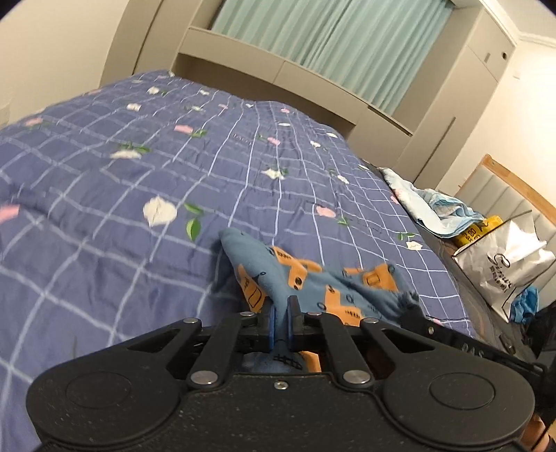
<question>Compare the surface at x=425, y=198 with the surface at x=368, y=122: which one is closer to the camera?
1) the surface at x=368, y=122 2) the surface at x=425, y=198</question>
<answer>2)</answer>
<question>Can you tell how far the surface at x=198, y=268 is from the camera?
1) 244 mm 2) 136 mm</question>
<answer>1)</answer>
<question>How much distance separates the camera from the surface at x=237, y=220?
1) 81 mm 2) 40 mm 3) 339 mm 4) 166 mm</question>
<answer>3)</answer>
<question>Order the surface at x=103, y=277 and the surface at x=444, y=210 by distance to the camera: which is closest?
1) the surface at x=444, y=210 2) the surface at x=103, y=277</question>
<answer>2)</answer>
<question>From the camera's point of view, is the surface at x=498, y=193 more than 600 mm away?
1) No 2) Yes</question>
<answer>2)</answer>
